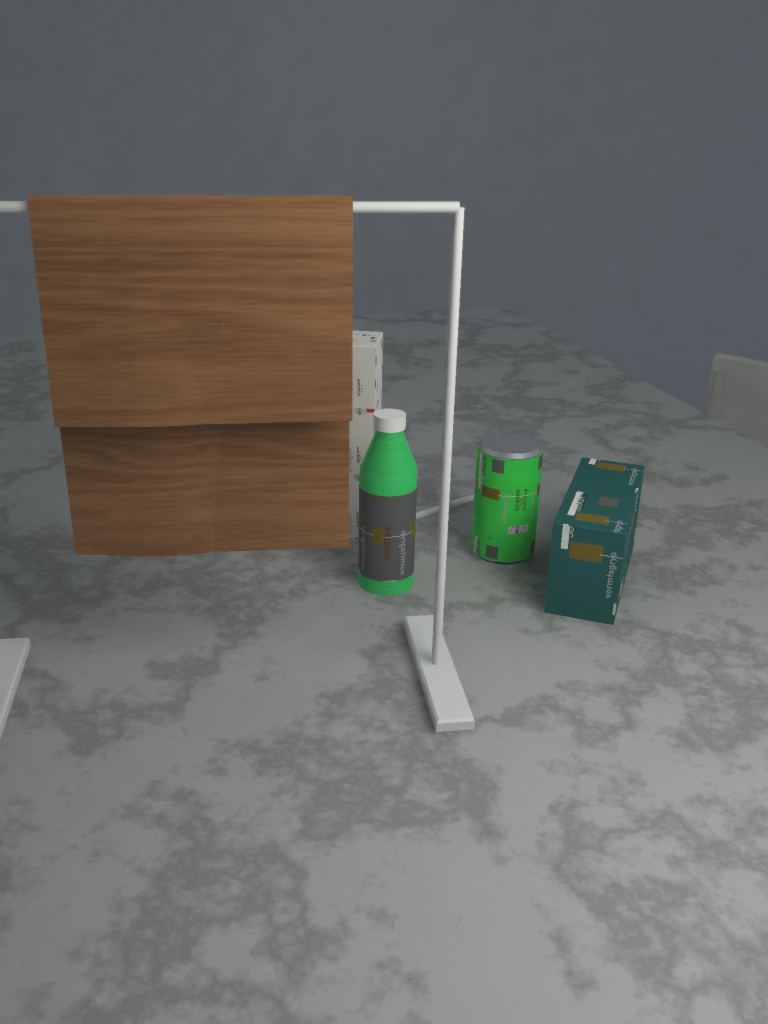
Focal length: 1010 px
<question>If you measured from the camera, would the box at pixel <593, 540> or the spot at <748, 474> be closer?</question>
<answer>the box at pixel <593, 540></answer>
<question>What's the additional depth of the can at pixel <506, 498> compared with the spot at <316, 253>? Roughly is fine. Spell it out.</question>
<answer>thirty-two centimetres</answer>
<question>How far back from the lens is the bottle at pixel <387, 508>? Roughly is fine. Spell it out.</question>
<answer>ninety-three centimetres</answer>
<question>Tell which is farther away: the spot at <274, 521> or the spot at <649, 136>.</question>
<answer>the spot at <649, 136></answer>
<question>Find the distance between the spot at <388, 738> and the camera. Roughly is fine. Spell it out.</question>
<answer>seventy-seven centimetres</answer>
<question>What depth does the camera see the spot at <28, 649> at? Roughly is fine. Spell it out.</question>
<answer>eighty-six centimetres</answer>
